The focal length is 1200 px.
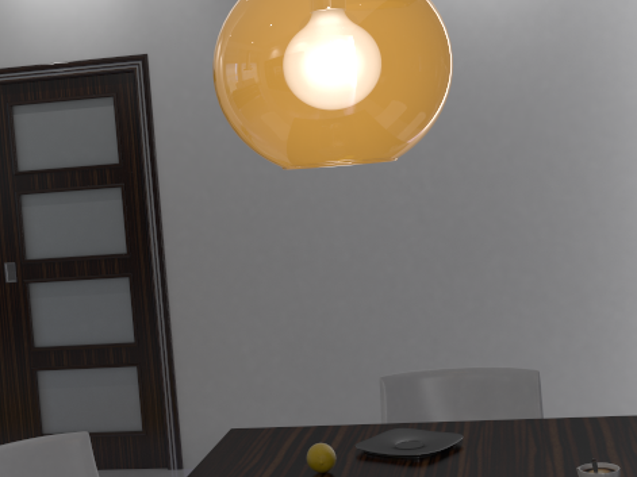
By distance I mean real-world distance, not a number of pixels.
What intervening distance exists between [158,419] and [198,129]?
1465 mm

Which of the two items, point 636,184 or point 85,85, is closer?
point 636,184

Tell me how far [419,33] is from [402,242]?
4.04 meters

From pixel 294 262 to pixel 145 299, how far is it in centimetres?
78

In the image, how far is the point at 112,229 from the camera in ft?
19.5

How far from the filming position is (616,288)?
5559 mm

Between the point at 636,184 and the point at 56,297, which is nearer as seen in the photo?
the point at 636,184

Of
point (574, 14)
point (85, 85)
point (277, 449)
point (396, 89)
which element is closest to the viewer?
point (396, 89)

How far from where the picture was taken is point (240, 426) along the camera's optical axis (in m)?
5.90

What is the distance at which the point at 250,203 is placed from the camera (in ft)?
19.0

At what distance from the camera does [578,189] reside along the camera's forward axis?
555 cm

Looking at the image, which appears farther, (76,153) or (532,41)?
(76,153)

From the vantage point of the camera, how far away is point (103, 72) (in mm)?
5829

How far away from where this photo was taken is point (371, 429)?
325 cm

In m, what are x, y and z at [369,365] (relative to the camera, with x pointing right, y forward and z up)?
(0.24, 5.77, -0.61)

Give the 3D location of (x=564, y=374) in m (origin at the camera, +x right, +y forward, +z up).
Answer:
(1.14, 5.63, -0.63)

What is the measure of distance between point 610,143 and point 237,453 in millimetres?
3021

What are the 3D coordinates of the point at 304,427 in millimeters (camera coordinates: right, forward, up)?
(-38, 3318, -521)

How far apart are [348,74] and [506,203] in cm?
406

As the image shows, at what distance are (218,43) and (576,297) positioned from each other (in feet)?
13.5

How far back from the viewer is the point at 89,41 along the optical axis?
19.1 feet

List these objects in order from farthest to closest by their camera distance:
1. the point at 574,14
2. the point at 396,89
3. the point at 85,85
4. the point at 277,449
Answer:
the point at 85,85 > the point at 574,14 > the point at 277,449 > the point at 396,89

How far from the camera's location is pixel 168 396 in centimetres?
593
